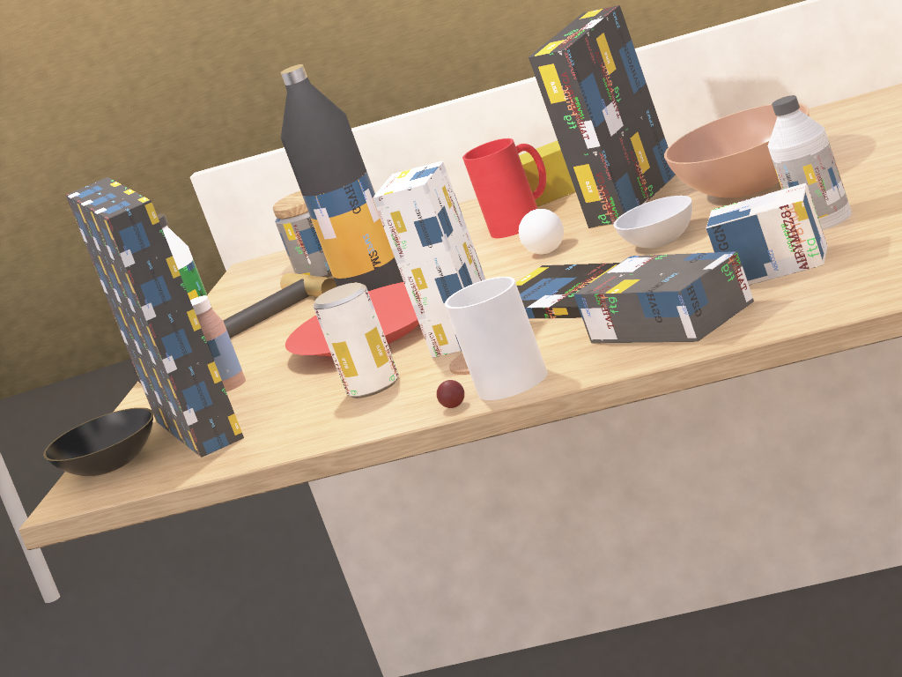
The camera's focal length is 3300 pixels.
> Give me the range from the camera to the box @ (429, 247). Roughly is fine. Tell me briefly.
Maybe 385cm.
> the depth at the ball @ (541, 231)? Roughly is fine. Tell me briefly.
Around 412cm.
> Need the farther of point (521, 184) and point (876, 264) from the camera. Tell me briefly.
Point (521, 184) is more distant.
